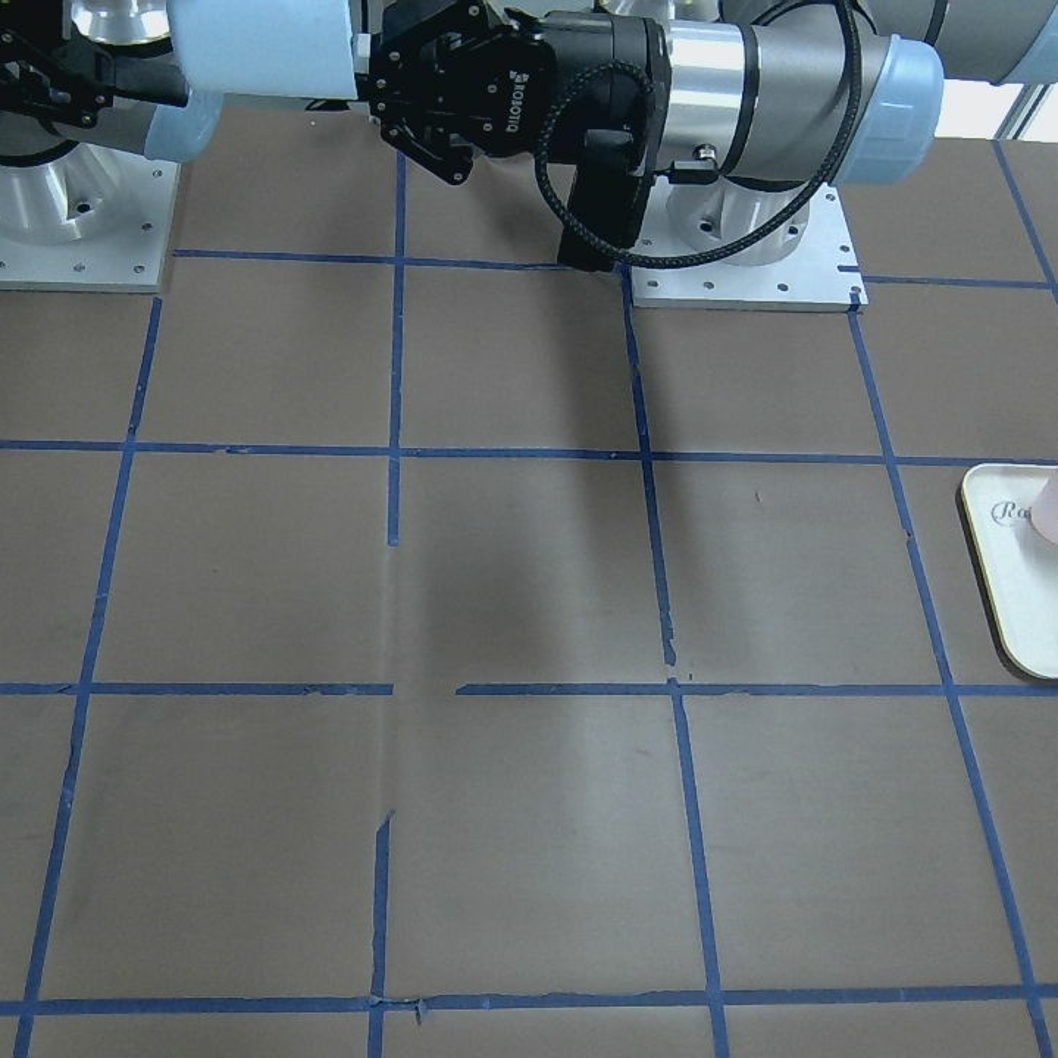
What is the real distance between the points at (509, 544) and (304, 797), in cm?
28.7
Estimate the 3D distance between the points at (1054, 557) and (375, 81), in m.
0.763
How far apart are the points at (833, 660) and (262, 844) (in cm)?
50.1
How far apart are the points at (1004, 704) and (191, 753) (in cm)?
68.0
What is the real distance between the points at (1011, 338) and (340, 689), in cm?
79.4
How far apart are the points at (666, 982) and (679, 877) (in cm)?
7.7
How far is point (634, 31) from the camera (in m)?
0.518
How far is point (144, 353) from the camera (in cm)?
101.5
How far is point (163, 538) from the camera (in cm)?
91.0
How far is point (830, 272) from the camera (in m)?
1.092
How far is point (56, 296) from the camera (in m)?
1.042
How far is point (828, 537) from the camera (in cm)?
94.6
